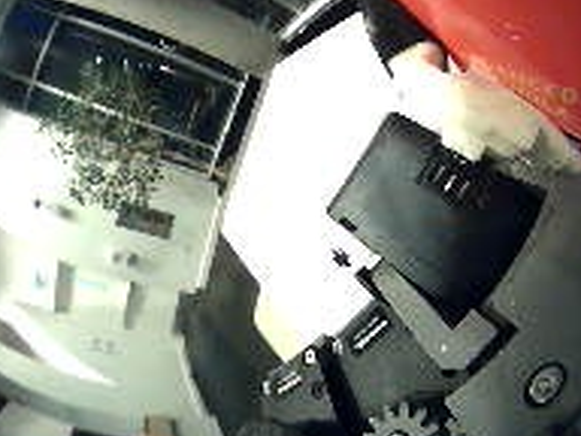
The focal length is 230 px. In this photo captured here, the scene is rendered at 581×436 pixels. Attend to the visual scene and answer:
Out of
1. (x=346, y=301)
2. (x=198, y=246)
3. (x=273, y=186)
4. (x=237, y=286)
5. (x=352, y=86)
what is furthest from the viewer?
(x=198, y=246)

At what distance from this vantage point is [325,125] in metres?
0.650

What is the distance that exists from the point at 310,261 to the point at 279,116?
644 millimetres

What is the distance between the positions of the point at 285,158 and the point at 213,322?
2.663 metres

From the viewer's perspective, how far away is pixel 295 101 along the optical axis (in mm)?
842

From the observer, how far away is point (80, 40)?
1690mm

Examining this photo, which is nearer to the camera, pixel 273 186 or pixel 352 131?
pixel 352 131

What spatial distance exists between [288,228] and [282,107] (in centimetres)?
55.6

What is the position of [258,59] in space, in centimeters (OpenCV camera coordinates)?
(-32.5, -167.2, 206.2)

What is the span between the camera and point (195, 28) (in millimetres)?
1608

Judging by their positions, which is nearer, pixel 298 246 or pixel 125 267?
pixel 298 246

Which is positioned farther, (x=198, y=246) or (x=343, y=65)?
(x=198, y=246)

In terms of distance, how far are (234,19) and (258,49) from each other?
0.421m

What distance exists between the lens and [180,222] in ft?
9.485

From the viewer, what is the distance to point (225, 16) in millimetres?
1668

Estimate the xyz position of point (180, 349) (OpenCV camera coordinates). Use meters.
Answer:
(-1.740, 2.296, 3.477)

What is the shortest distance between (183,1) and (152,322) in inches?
167.12

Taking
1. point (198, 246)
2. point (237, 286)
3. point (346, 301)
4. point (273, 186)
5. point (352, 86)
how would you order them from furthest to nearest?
point (198, 246), point (237, 286), point (273, 186), point (352, 86), point (346, 301)

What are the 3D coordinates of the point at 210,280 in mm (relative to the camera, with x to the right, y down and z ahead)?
(-1094, 906, 3189)

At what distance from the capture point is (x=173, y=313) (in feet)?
11.037

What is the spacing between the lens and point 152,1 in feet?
4.190

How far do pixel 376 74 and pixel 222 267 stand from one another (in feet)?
9.286

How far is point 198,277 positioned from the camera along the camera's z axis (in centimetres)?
321.7
